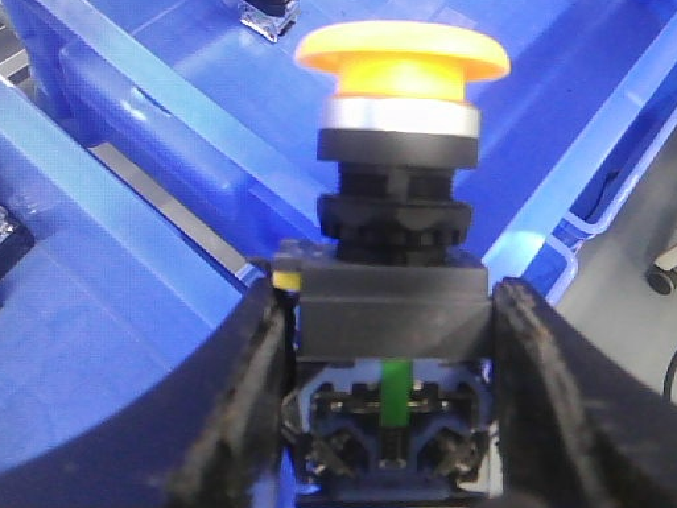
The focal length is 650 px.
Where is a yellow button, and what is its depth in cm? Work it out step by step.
Position in the image: (421, 60)
Opposite edges: (296, 56), (509, 64)
Span in the image = sqrt((509 - 296)^2 + (64 - 56)^2) = 213 px
Actual span ≈ 3.8 cm
Depth = focal length * actual span / span in the image = 650 * 3.8 / 213 = 11.6 cm
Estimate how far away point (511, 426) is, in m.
0.103
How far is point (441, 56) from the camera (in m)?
0.110
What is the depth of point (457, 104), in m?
0.112
